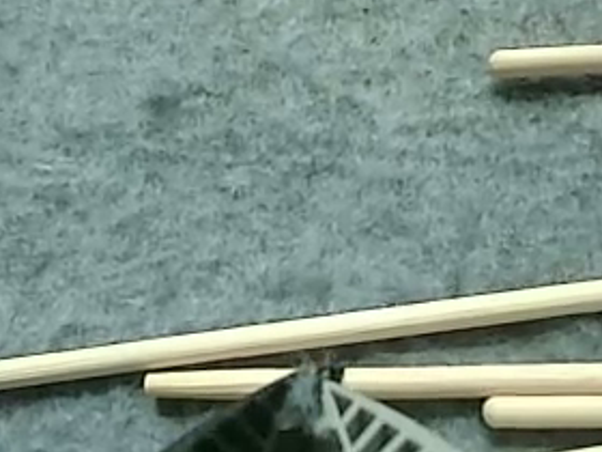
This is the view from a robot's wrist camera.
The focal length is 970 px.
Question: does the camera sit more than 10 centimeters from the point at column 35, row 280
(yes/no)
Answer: Yes

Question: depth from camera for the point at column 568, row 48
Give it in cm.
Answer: It's roughly 19.0 centimeters from the lens.

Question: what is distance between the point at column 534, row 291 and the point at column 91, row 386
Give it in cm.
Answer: ~8.3 centimeters

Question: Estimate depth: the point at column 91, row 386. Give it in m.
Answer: That's 0.182 meters.

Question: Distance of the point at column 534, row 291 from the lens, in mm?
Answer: Looks like 171 millimeters.

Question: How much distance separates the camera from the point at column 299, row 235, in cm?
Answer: It's about 18.8 centimeters away.

